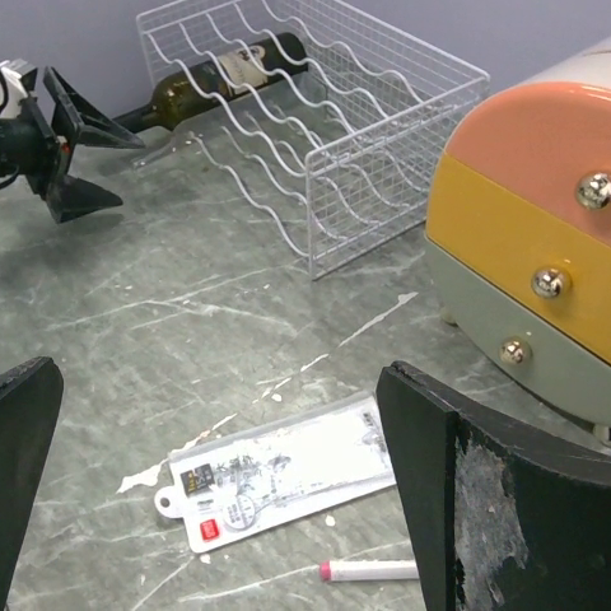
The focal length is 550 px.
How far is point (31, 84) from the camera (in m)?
0.583
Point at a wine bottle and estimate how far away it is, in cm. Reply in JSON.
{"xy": [176, 105], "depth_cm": 70.0}
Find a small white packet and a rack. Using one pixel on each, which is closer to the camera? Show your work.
Small white packet: at (284, 470), depth: about 43.1 cm
Rack: at (390, 96), depth: about 72.5 cm
Compare the depths: 43.1 < 72.5
Closer to the camera: small white packet
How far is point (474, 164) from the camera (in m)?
0.372
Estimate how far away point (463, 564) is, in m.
0.095
